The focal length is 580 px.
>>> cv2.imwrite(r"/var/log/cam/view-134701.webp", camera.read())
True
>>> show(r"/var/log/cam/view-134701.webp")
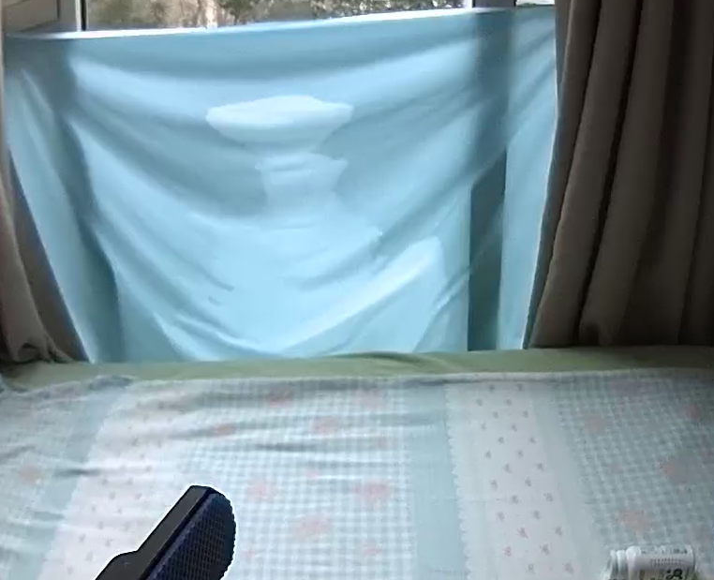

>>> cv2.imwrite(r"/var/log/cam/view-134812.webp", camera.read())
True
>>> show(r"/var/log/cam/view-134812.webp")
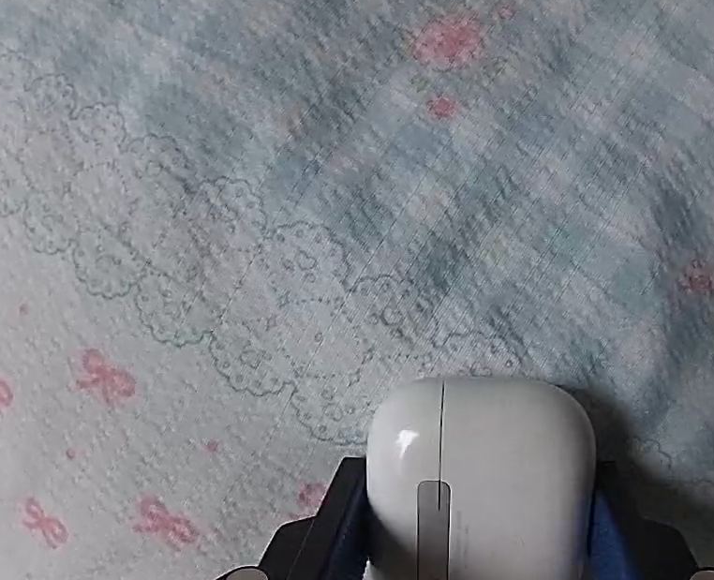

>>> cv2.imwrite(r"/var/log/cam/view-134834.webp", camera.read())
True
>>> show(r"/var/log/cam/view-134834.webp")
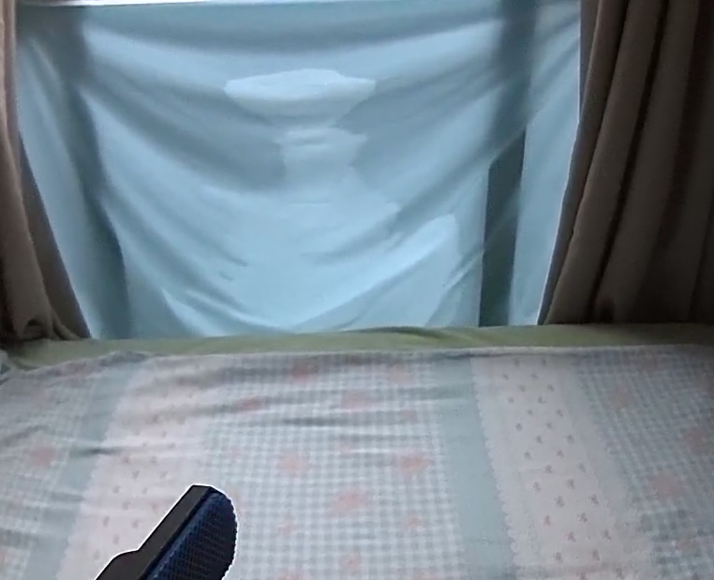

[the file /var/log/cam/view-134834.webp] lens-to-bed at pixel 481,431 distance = 865 mm
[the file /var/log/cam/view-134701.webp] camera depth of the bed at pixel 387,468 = 870 mm
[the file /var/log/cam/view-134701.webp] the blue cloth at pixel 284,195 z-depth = 1175 mm
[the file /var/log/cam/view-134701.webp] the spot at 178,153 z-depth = 1154 mm
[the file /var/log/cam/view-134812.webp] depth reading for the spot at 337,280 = 114 mm
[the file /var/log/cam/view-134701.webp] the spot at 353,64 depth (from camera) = 1062 mm
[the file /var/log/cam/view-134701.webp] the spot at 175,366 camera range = 1193 mm
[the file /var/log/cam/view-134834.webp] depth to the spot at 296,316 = 1264 mm
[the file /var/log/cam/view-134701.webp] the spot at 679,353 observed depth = 1040 mm
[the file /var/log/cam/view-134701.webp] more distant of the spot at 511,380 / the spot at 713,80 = the spot at 511,380
